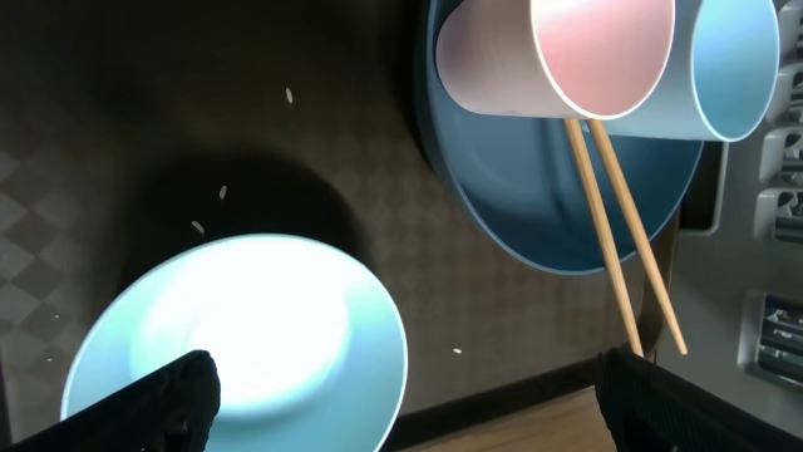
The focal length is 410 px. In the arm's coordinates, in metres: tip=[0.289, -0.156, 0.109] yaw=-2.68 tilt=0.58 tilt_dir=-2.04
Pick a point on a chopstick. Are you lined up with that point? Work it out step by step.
Chopstick: at (597, 133)
Spot straight below the gripper: (295, 272)
Error right in the picture ≈ 0.155 m
Error up in the picture ≈ 0.069 m
Picture right, in the arm's axes = (cos(yaw), sin(yaw)) = (cos(-2.68), sin(-2.68)) = (-0.895, -0.445)
Picture up, in the arm's axes = (-sin(yaw), cos(yaw)) = (0.445, -0.895)
Move = error right × picture right + error up × picture up = 0.155 × (-0.895, -0.445) + 0.069 × (0.445, -0.895) = (-0.108, -0.131) m
New position = tip + move = (0.289, -0.156) + (-0.108, -0.131) = (0.181, -0.287) m
Length of the move = √((-0.108)² + (-0.131)²) = 0.170 m
Lined up (within 0.02 m)? 0.170 ≥ 0.02, so no
